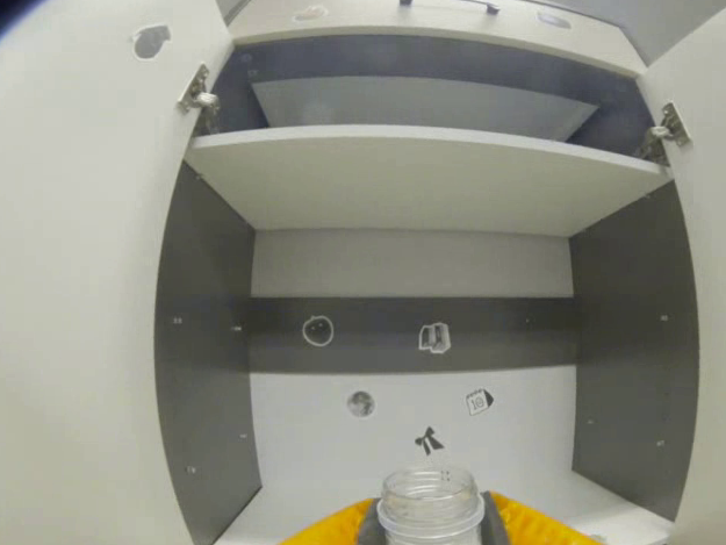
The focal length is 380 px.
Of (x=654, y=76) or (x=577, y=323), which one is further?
(x=577, y=323)

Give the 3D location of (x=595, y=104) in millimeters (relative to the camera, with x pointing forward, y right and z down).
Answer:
(394, 304, -281)

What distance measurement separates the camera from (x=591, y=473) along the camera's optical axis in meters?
0.407

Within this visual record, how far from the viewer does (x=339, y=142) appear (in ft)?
1.044

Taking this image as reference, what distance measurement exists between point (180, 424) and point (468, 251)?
0.470 metres

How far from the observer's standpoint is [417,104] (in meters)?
0.464

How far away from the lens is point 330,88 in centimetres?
43.7

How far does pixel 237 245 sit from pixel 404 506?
45.2 centimetres

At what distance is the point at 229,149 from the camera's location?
1.047 ft

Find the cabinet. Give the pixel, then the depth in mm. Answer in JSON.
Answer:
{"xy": [410, 177], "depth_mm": 386}

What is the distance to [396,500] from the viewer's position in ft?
0.334

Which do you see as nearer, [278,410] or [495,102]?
[495,102]

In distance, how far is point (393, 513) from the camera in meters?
0.100

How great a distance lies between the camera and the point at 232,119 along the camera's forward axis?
384 mm

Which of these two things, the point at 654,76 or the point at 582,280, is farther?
the point at 582,280

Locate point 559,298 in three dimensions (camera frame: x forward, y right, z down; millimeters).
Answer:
(534, 313, 42)

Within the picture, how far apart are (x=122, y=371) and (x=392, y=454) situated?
42.9 centimetres

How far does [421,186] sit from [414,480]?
0.357m
